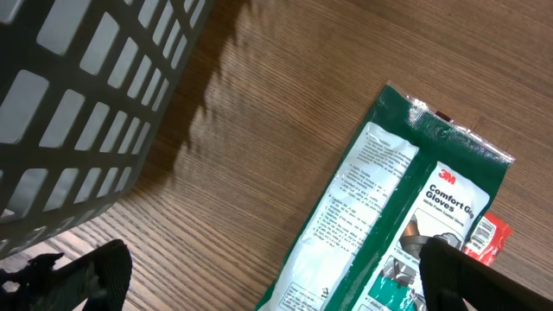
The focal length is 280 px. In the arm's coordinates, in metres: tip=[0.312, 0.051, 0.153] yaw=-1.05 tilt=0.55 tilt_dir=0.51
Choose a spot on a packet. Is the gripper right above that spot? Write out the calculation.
Packet: pixel (492, 232)
Spot straight below the gripper: (274, 209)
Gap right in the picture ≈ 0.200 m
Gap up in the picture ≈ -0.020 m
Picture right, in the arm's axes = (cos(yaw), sin(yaw)) = (cos(-1.05), sin(-1.05)) = (0.498, -0.867)
Picture up, in the arm's axes = (-sin(yaw), cos(yaw)) = (0.867, 0.498)
Move = gap right × picture right + gap up × picture up = 0.200 × (0.498, -0.867) + (-0.020) × (0.867, 0.498) = (0.082, -0.183) m
Goal = tip + move = (0.312, 0.051) + (0.082, -0.183) = (0.394, -0.132) m
Length of the move = √(0.082² + (-0.183)²) = 0.201 m
Lined up (within 0.02 m)? 0.201 ≥ 0.02, so no
